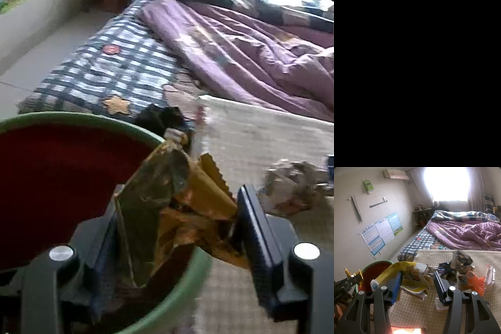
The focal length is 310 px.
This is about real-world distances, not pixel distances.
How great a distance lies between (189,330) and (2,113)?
62.94 inches

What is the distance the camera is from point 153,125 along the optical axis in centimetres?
80.2

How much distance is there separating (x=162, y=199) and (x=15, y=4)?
2.032 metres

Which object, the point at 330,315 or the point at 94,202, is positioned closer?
the point at 330,315

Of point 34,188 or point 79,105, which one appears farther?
point 79,105

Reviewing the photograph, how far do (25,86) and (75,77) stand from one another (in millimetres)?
881

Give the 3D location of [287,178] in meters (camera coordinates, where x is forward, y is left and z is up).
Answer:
(0.301, -0.120, -0.014)

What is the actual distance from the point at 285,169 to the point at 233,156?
8.4 cm

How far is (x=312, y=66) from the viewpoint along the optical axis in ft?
3.384

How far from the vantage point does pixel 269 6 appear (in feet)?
4.787

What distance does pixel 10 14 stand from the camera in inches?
62.41

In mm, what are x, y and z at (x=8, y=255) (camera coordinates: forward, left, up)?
(333, 188, -112)

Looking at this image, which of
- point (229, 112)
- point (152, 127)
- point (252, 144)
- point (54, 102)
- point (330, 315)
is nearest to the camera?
point (330, 315)

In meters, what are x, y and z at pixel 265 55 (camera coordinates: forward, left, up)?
(1.173, -0.402, 0.444)

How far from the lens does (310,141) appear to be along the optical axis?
0.428m

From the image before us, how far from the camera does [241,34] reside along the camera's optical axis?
4.348 ft

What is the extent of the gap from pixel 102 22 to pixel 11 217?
2.437m

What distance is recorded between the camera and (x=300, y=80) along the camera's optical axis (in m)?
1.049

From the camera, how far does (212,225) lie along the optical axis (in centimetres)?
10.6

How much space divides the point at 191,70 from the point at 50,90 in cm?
54.6

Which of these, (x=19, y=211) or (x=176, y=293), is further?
(x=19, y=211)

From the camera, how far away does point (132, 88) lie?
100.5cm

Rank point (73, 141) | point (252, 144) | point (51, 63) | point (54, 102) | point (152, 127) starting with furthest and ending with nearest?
point (51, 63)
point (54, 102)
point (152, 127)
point (252, 144)
point (73, 141)
